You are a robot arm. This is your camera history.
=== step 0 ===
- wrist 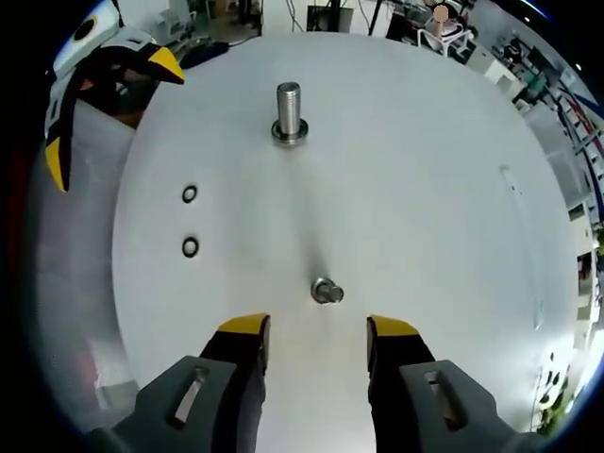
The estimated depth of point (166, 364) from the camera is 12 centimeters.
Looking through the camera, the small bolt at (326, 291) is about 14 centimeters away.
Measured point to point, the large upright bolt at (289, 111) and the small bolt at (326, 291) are 14 centimeters apart.
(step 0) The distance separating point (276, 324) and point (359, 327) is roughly 7 centimeters.
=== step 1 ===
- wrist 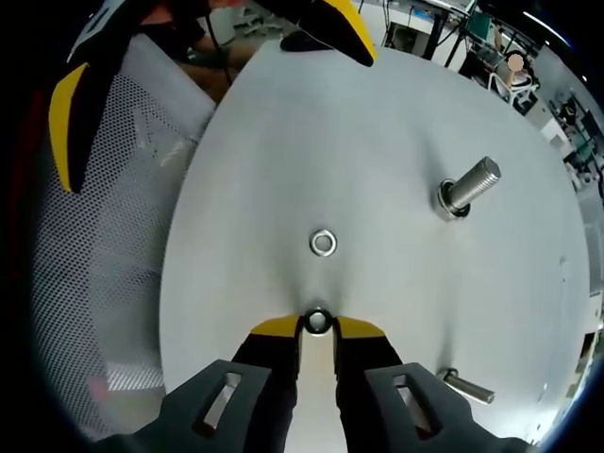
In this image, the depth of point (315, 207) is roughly 15 centimeters.
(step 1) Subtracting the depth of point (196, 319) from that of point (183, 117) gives 4 centimeters.
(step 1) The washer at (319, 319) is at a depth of 12 centimeters.
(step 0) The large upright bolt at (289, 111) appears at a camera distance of 14 centimeters.
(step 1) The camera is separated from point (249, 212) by 14 centimeters.
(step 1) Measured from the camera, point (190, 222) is 14 centimeters away.
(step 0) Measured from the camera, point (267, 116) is 20 centimeters away.
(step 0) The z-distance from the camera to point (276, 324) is 14 centimeters.
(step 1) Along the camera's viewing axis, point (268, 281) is 13 centimeters out.
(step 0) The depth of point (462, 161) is 20 centimeters.
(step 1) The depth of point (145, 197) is 14 centimeters.
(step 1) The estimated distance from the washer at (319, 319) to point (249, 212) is 9 centimeters.
